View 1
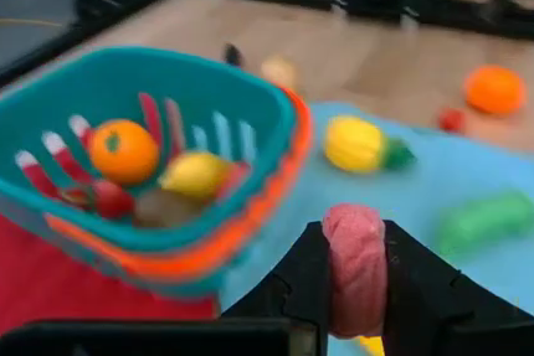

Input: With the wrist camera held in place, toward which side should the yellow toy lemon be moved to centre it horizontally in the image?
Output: left
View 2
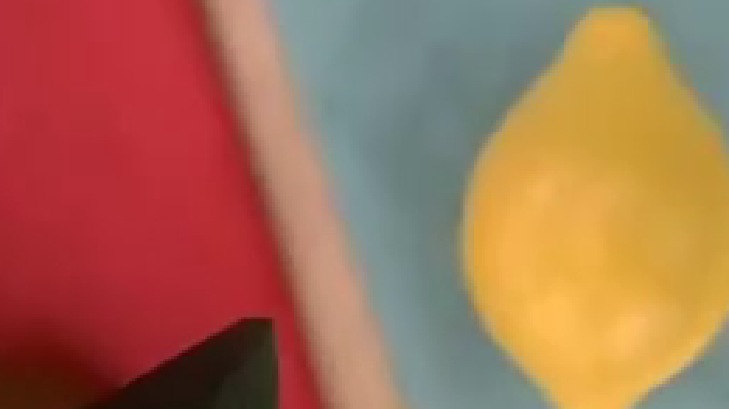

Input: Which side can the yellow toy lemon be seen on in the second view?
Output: right
